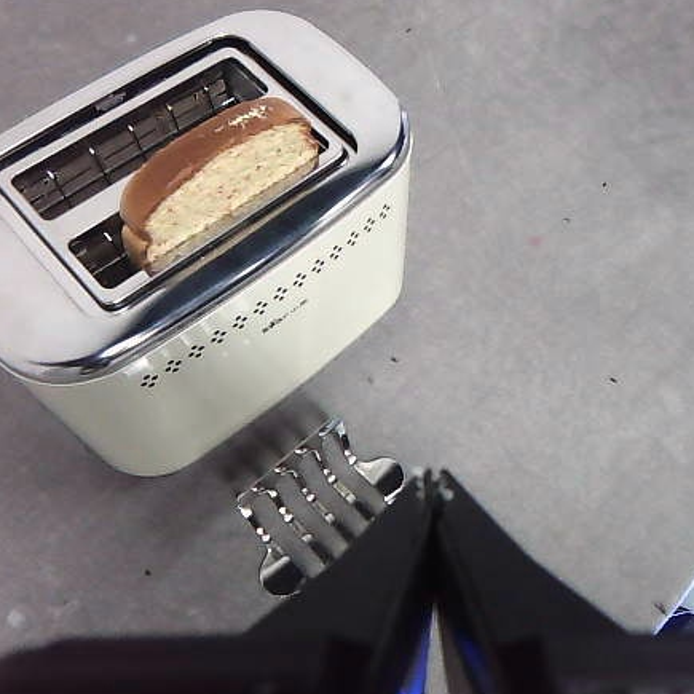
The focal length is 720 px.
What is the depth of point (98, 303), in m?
0.35
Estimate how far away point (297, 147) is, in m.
0.38
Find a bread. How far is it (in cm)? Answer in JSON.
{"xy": [246, 155], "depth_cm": 34.5}
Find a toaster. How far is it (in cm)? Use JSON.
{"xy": [153, 364], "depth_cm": 36.1}
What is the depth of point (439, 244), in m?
0.60
